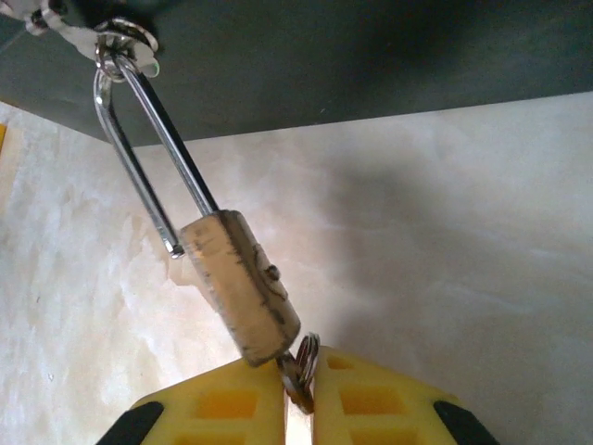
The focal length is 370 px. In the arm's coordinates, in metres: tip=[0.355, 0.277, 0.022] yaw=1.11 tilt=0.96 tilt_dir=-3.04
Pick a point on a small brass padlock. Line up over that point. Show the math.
Small brass padlock: pixel (242, 288)
Going straight down, the gripper lands at: (320, 362)
Error right in the image ≈ 0.015 m (as if seen from straight overhead; perspective puts the point's pixel left of the landing spot)
Error up in the image ≈ 0.014 m
Image right, in the arm's axes = (cos(yaw), sin(yaw)) = (cos(1.11), sin(1.11)) = (0.445, 0.896)
Image up, in the arm's axes = (-sin(yaw), cos(yaw)) = (-0.896, 0.445)
Move = error right · image right + error up · image up = 0.015 · (0.445, 0.896) + 0.014 · (-0.896, 0.445) = (-0.006, 0.020) m
New position = tip + move = (0.355, 0.277) + (-0.006, 0.020) = (0.349, 0.297) m
Distance to move = √((-0.006)² + 0.020²) = 0.021 m
Lined up to begin with (within 0.02 m)? 0.021 ≥ 0.02, so no
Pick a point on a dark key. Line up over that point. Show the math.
Dark key: pixel (296, 375)
Going straight down, the gripper lands at: (320, 362)
Error right in the image ≈ 0.009 m (as if seen from straight overhead; perspective puts the point's pixel left of the landing spot)
Error up in the image ≈ -0.001 m
Image right, in the arm's axes = (cos(yaw), sin(yaw)) = (cos(1.11), sin(1.11)) = (0.445, 0.896)
Image up, in the arm's axes = (-sin(yaw), cos(yaw)) = (-0.896, 0.445)
Move = error right · image right + error up · image up = 0.009 · (0.445, 0.896) + (-0.001) · (-0.896, 0.445) = (0.005, 0.008) m
New position = tip + move = (0.355, 0.277) + (0.005, 0.008) = (0.360, 0.285) m
Distance to move = √(0.005² + 0.008²) = 0.009 m
Lined up to begin with (within 0.02 m)? 0.009 < 0.02, so yes
